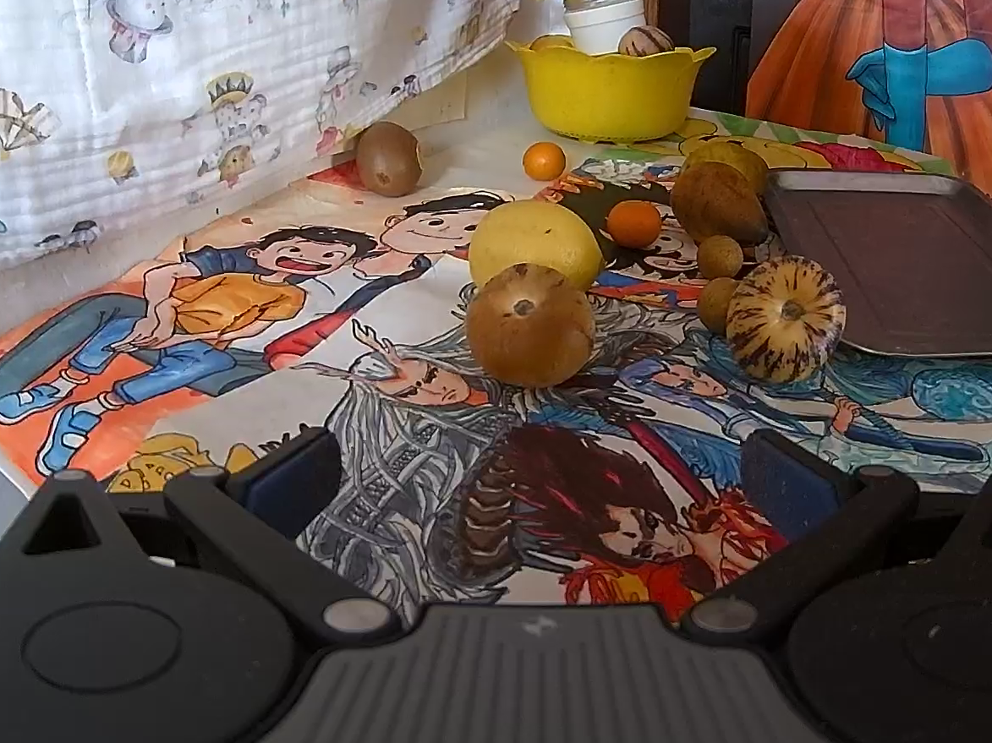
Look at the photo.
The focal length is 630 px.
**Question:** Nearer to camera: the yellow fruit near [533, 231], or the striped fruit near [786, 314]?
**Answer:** the striped fruit

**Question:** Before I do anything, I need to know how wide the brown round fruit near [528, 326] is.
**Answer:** roughly 4.7 cm

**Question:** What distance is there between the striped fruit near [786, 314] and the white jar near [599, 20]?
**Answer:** roughly 44.0 cm

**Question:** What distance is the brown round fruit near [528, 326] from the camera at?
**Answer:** roughly 22.8 cm

